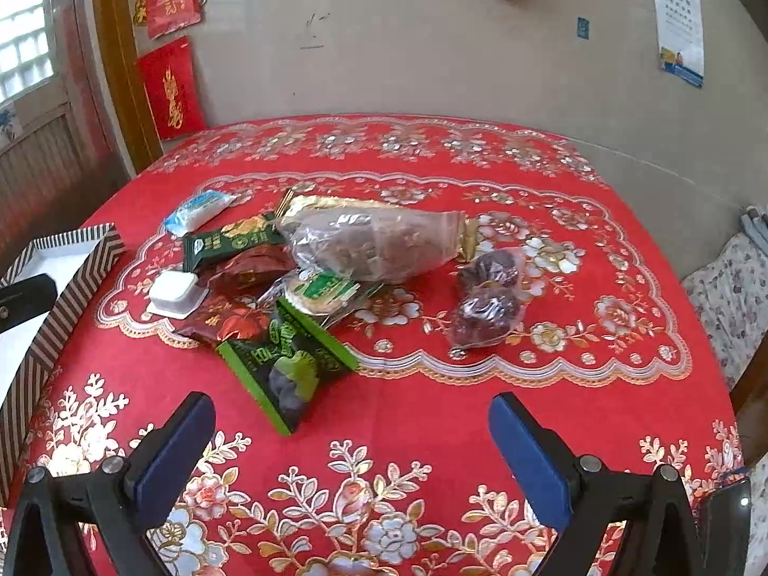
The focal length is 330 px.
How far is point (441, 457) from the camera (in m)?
0.16
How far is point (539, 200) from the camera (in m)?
0.33
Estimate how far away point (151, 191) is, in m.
0.42
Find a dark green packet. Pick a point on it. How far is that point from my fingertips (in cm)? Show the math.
Where the fingertips would meet: pixel (354, 388), depth ≈ 12.9 cm
Dark green packet: pixel (282, 369), depth ≈ 16.5 cm
Forward = object depth − fingertip depth = 16.5 − 12.9 = 3.6 cm
Right of the fingertips ≈ -3.7 cm
Down from the fingertips ≈ 0.1 cm
Distance = √(forward² + right² + down²) = √(3.6² + (-3.7)² + 0.1²) = 5.2 cm
